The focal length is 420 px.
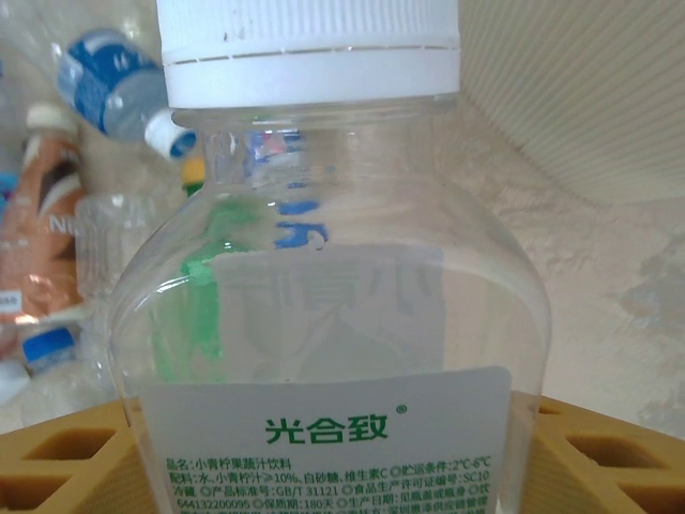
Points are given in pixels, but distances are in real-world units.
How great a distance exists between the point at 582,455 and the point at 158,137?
0.30 meters

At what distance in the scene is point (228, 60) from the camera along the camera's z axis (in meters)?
0.06

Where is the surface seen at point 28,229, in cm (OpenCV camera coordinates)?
(-21.1, -1.7, 28.3)

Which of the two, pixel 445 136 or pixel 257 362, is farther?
pixel 445 136

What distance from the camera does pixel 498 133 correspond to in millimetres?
314

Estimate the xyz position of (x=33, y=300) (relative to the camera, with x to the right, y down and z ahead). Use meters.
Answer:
(-0.203, 0.030, 0.276)

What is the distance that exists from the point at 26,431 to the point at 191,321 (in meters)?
0.04

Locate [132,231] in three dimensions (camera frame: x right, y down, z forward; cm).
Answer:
(-13.8, -1.5, 27.9)

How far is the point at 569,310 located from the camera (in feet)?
1.00

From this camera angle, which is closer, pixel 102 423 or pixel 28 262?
pixel 102 423

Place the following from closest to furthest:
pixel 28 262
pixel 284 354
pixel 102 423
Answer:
pixel 284 354
pixel 102 423
pixel 28 262

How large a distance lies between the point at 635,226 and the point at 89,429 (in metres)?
0.35

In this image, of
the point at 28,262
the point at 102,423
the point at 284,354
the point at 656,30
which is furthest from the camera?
the point at 28,262

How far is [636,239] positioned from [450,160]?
0.479ft

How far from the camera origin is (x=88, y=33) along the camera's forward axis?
0.28 m

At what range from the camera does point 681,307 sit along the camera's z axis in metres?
0.30

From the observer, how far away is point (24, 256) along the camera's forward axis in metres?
0.28

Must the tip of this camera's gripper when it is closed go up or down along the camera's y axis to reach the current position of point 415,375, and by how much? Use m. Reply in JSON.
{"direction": "up", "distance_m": 0.019}

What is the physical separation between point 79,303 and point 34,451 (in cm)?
26.3

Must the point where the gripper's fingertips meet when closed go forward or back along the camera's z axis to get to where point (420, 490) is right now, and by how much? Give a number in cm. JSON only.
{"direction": "back", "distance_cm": 3.8}

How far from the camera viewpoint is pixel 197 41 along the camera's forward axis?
5.8cm

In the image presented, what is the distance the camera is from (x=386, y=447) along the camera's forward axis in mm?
53

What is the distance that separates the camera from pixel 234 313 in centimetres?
5.4

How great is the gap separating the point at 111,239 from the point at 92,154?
0.346 feet

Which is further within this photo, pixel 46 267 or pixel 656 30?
pixel 46 267

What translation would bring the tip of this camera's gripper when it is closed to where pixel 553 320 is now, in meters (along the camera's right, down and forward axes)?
(0.156, 0.015, 0.213)

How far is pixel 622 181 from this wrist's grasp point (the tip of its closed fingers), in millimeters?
243
